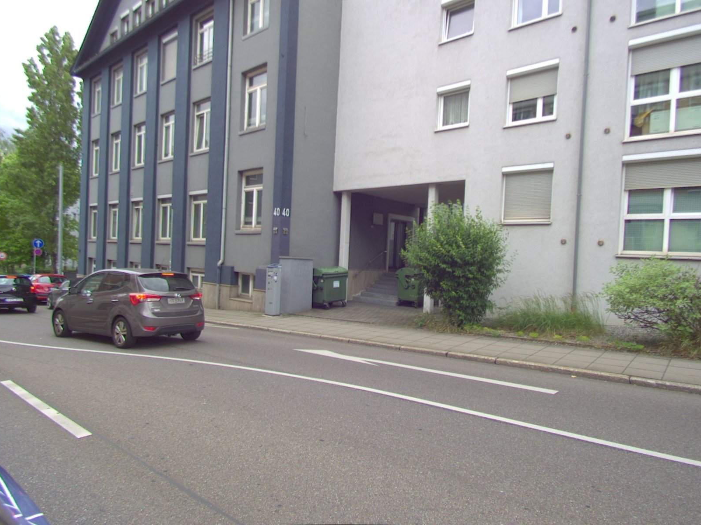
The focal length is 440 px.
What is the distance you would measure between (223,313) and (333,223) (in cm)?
883

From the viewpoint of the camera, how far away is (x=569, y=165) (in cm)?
1147

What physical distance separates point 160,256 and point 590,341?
727 inches

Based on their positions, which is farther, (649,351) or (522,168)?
(522,168)

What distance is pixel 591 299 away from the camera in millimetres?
11079

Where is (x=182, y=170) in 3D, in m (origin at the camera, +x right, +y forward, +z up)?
(-7.47, 19.33, 3.97)

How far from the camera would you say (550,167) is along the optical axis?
1181 centimetres

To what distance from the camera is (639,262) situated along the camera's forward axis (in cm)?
1047

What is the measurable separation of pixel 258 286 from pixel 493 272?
8.48 metres

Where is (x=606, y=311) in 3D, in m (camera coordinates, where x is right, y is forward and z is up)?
(6.31, 10.88, -1.19)

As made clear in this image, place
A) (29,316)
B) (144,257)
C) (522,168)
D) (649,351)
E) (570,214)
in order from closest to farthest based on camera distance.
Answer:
1. (649,351)
2. (570,214)
3. (522,168)
4. (29,316)
5. (144,257)

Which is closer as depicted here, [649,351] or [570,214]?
[649,351]

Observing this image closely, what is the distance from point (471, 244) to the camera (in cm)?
1040

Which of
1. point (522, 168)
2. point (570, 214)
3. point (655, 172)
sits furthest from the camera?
point (522, 168)

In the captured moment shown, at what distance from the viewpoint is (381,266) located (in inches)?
773

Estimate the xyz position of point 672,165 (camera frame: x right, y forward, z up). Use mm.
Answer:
(7460, 10208, 2191)

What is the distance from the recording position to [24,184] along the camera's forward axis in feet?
113

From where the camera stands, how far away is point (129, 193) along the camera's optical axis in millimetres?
23130

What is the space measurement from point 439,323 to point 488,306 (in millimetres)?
1270

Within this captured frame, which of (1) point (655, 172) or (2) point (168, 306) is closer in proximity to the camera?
(2) point (168, 306)

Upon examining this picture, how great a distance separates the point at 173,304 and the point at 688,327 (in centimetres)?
945

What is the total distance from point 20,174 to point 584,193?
39432mm

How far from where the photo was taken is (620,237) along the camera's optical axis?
1080 centimetres
